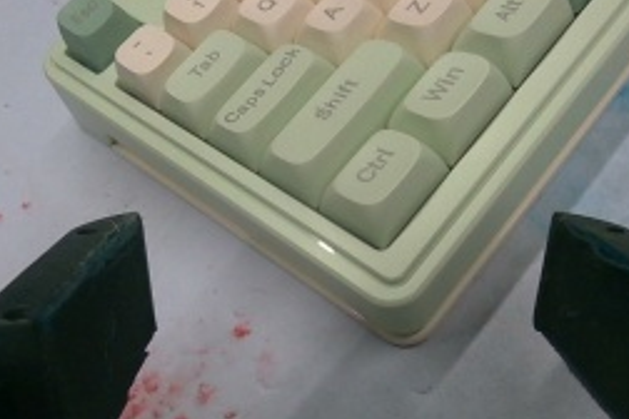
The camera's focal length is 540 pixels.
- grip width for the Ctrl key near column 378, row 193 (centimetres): 2.2
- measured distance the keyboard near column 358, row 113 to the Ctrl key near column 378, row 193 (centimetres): 2.1
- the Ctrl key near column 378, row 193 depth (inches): 4.2
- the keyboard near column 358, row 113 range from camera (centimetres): 11.6
